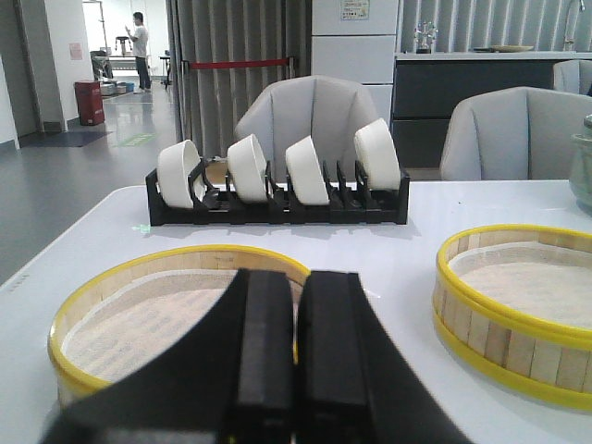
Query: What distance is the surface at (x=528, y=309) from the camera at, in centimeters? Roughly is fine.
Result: 43
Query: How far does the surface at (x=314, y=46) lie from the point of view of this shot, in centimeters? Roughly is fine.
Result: 301
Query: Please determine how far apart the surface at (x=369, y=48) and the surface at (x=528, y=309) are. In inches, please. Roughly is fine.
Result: 109
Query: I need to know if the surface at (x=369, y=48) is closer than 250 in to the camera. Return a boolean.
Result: true
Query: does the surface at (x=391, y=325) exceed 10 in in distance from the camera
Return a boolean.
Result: true
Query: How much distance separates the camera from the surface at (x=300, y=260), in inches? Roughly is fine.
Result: 23
